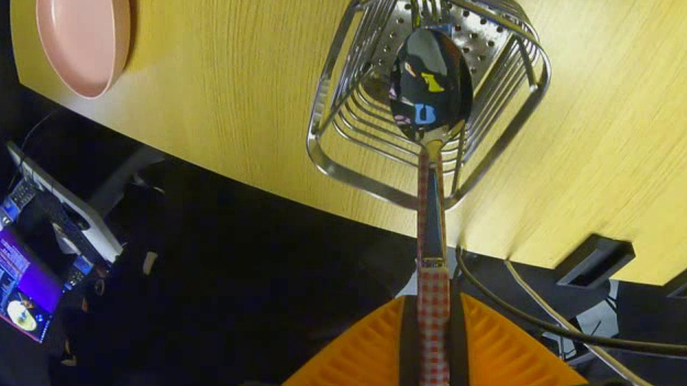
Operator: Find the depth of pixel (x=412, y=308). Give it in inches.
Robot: About 4.9 in.
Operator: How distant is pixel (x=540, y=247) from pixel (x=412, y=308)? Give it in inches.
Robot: About 9.2 in.
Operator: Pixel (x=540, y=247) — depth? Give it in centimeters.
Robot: About 29.7 cm.
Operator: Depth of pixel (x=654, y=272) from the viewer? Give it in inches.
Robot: About 10.6 in.
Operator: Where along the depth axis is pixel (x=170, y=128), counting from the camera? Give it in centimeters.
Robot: About 36.5 cm.
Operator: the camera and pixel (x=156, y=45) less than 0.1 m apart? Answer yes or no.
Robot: No.
